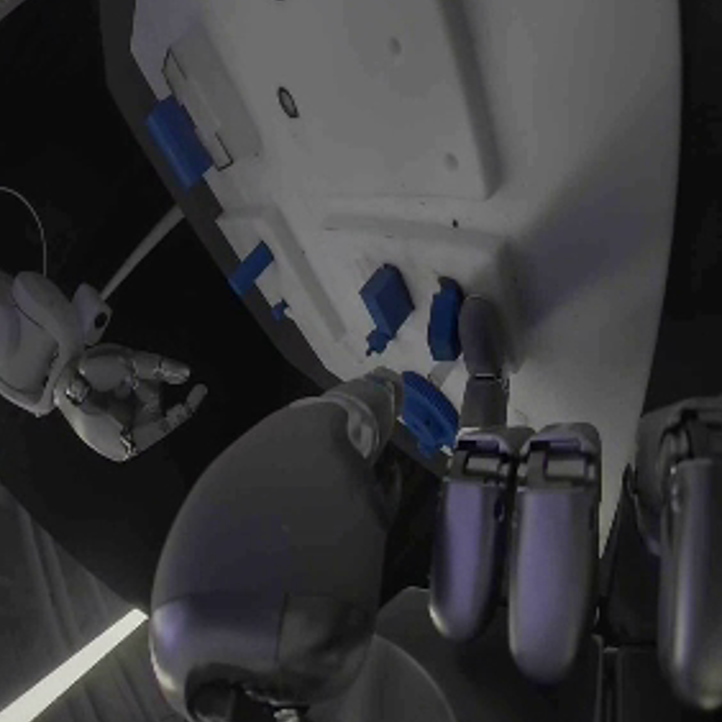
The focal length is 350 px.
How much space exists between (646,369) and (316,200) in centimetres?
17.6

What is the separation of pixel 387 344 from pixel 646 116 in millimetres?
187

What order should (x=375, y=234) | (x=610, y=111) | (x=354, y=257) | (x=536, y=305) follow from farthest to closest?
(x=354, y=257) > (x=375, y=234) > (x=536, y=305) > (x=610, y=111)

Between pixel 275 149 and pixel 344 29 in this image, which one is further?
pixel 275 149

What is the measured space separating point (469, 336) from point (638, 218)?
0.216 ft

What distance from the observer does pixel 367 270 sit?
182 mm

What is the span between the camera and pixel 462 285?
128mm

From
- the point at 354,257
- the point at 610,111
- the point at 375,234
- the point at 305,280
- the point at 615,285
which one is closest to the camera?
the point at 610,111

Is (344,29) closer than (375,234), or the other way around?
(344,29)

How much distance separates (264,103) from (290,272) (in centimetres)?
11.8

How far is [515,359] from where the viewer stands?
0.427 feet

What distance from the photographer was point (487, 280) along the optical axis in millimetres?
114

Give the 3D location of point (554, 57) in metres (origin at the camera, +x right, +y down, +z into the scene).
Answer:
(0.041, -0.057, 0.060)

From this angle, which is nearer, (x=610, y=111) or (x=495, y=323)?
(x=610, y=111)

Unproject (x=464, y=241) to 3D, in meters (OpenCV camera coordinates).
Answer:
(0.035, -0.034, 0.115)

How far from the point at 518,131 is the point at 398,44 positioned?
1.48 inches

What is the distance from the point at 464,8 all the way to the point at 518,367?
106mm

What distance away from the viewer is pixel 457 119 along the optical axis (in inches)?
3.24

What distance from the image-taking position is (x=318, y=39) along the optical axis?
0.326ft

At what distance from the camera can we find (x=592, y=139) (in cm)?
6.5

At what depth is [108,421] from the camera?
1.148 ft

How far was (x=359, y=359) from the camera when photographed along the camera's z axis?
1.110ft

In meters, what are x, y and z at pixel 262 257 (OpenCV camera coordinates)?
(-0.079, -0.065, 0.269)
